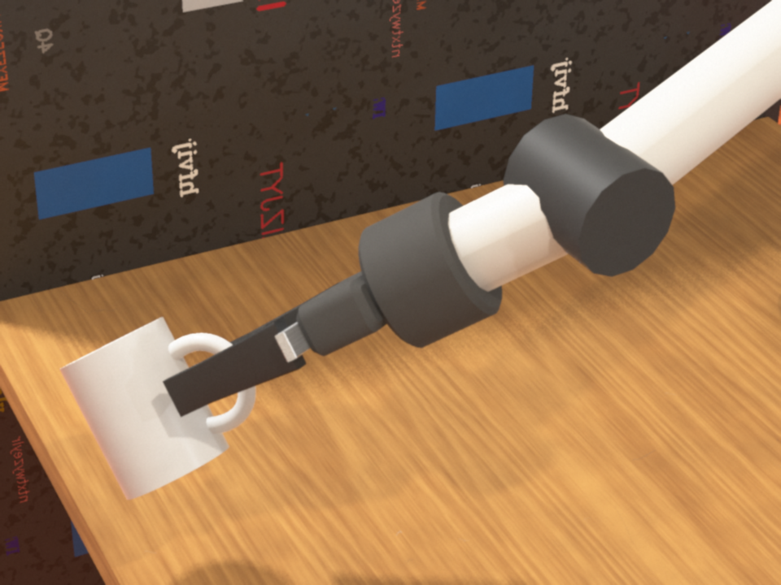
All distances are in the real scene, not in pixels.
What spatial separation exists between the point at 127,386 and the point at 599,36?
61.3 cm

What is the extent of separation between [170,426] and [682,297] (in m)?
0.488

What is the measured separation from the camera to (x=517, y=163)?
931mm

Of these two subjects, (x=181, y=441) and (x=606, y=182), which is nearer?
(x=606, y=182)

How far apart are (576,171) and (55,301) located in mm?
549

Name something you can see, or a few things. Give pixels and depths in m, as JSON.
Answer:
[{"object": "mug", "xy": [147, 409], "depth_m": 1.000}]

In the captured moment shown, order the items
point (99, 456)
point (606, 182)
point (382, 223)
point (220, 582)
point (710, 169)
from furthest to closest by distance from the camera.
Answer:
point (710, 169), point (99, 456), point (220, 582), point (382, 223), point (606, 182)

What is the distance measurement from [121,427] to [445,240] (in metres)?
0.217

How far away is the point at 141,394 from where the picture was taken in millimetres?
1000

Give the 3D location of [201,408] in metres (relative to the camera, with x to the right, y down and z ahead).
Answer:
(-0.106, 0.065, 1.021)

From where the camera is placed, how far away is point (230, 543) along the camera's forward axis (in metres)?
1.111

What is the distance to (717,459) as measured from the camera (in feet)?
3.895

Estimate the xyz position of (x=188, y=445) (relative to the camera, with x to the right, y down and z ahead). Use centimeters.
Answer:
(-11.2, 8.5, 100.5)

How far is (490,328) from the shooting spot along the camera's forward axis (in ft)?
4.298

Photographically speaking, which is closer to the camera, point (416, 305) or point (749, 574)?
point (416, 305)

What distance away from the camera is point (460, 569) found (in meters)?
1.094

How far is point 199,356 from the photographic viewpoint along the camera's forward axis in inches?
50.22

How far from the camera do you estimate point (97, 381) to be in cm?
100.1
